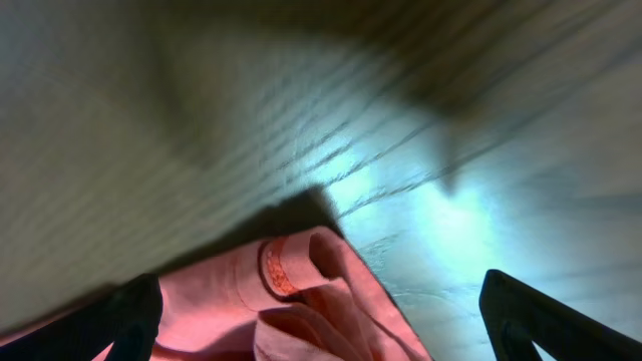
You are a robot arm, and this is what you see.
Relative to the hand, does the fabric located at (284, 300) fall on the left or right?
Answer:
left
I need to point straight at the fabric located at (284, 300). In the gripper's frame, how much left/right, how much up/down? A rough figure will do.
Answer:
1 cm to the left; 2 cm down
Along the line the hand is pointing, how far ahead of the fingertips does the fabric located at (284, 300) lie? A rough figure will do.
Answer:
2 cm
